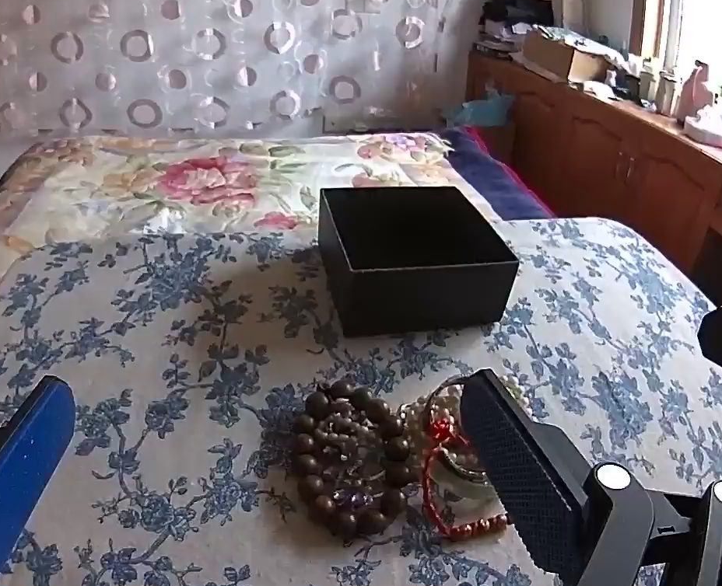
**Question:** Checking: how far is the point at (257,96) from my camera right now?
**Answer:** ~201 cm

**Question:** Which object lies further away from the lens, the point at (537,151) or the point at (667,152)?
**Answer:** The point at (537,151)

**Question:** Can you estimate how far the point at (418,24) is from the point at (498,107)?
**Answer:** ~56 cm

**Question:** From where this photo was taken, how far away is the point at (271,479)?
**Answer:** ~24 cm

